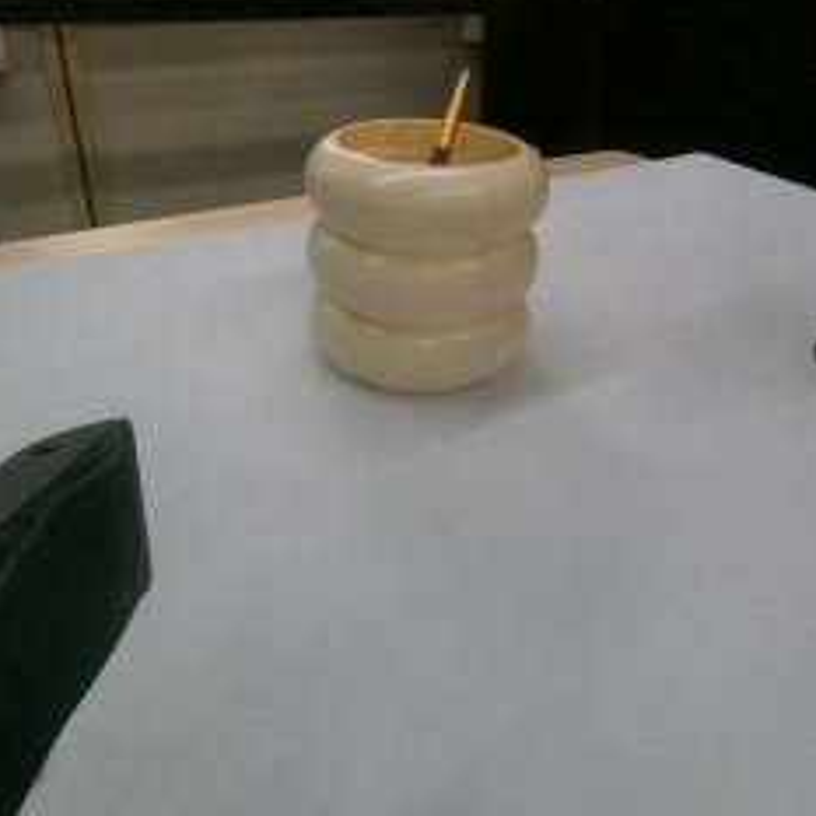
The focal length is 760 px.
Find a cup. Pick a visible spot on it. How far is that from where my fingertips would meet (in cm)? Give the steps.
Where the fingertips would meet: at (492, 446), depth ≈ 11.4 cm
Cup: at (425, 253), depth ≈ 29.6 cm
Forward = object depth − fingertip depth = 29.6 − 11.4 = 18.2 cm
Right of the fingertips ≈ -1.1 cm
Down from the fingertips ≈ -6.3 cm
Straight-line distance = √(forward² + right² + down²) = √(18.2² + (-1.1)² + (-6.3)²) = 19.3 cm
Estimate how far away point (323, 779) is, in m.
0.185
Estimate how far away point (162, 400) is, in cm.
32.1
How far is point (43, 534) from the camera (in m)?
0.072
